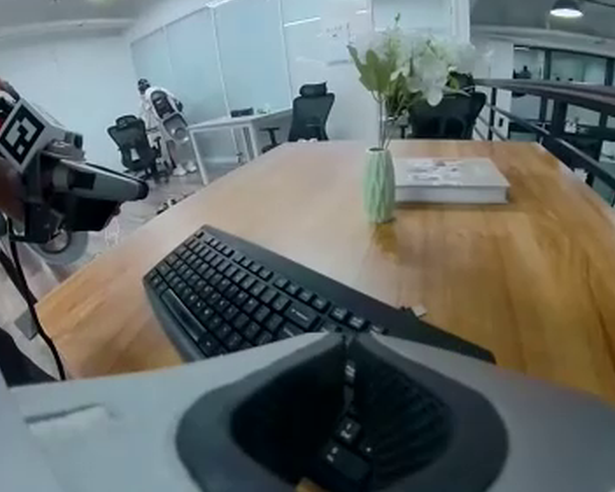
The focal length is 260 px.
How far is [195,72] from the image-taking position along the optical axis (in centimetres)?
345.8

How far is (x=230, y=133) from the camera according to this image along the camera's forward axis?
360.0 centimetres

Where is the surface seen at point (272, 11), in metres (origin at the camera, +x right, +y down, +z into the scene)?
(-0.552, -2.873, 2.545)

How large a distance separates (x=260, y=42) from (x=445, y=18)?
7.712 ft

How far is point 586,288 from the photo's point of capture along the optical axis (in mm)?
222

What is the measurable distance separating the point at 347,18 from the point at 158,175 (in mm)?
3405

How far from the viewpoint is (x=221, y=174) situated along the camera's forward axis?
344.0 centimetres

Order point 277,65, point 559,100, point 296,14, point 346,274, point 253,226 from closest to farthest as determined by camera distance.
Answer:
1. point 346,274
2. point 253,226
3. point 559,100
4. point 296,14
5. point 277,65

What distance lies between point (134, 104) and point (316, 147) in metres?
5.17

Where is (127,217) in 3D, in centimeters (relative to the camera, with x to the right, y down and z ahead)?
(-206.0, -25.7, 278.7)

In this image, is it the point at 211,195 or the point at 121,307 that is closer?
the point at 121,307

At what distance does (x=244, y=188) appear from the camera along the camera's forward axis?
2.284 ft

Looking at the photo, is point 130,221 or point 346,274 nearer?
point 346,274

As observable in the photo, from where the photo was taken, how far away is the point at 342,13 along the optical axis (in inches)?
89.24

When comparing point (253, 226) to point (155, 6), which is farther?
point (155, 6)

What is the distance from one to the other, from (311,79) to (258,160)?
260.7 centimetres

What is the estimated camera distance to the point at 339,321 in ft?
0.79

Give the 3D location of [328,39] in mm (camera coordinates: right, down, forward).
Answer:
(172, -2383, 2499)

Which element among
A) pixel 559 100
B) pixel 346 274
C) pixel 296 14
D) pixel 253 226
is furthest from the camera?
pixel 296 14

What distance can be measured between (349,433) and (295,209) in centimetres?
42.2

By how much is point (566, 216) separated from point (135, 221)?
10.669 ft

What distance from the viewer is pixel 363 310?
0.784 ft

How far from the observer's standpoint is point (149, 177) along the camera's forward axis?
3.71 m
